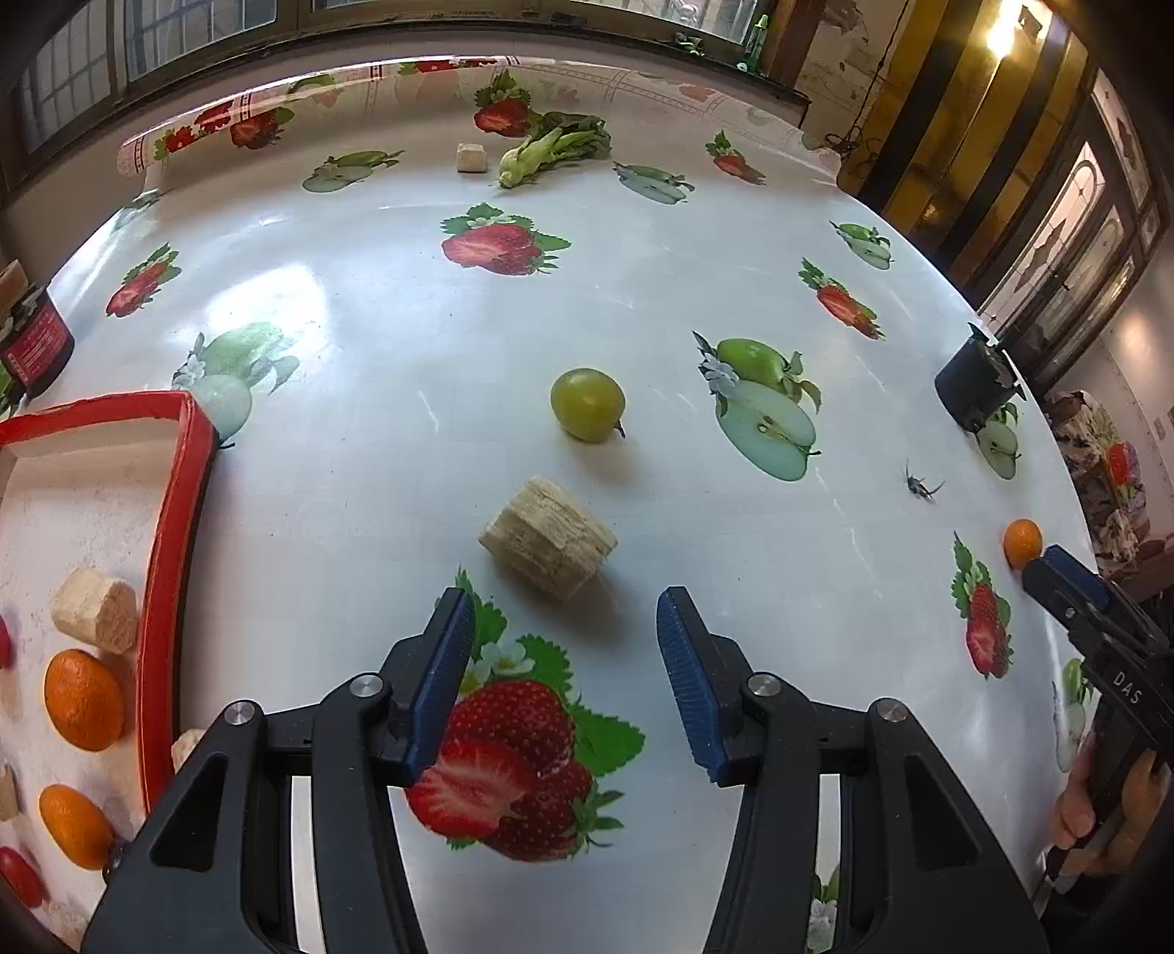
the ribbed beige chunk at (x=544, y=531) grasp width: 32mm
